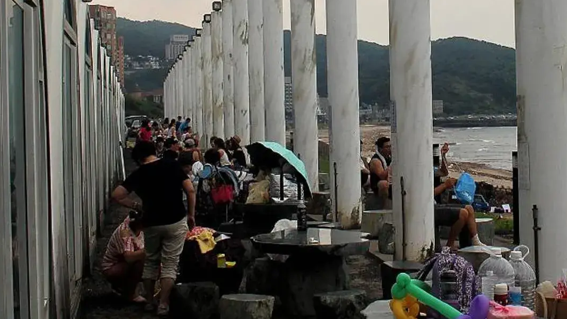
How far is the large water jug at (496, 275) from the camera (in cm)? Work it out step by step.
Edges: (491, 254), (491, 297)
True span ≈ 23.6 cm
Span in the image = 297 - 254 = 43 px
Focal length ≈ 1120 px
Depth = focal length * true span / span in the image = 1120 * 23.6 / 43 = 614.7 cm
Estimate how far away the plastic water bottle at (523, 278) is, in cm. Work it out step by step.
Edges: (521, 245), (523, 305)
True span ≈ 34.9 cm
Span in the image = sqrt((523 - 521)^2 + (305 - 245)^2) = 60 px
Depth = focal length * true span / span in the image = 1120 * 34.9 / 60 = 651.5 cm
